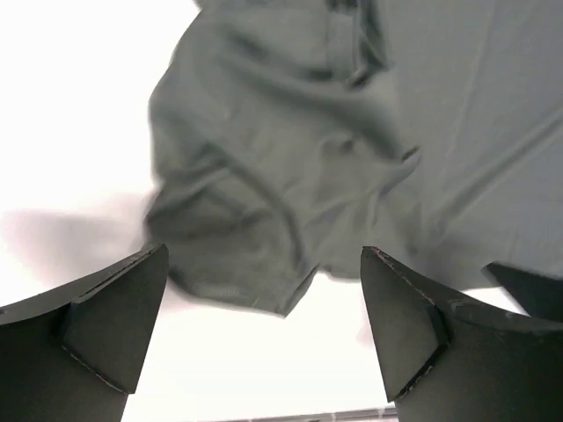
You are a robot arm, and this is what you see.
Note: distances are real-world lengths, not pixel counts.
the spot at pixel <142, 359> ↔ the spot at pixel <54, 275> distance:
5.1 inches
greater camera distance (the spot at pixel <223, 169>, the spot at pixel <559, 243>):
the spot at pixel <559, 243>
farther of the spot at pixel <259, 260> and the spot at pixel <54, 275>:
the spot at pixel <259, 260>
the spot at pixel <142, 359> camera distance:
4.8 inches
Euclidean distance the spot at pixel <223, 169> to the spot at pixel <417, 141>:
6.3 inches
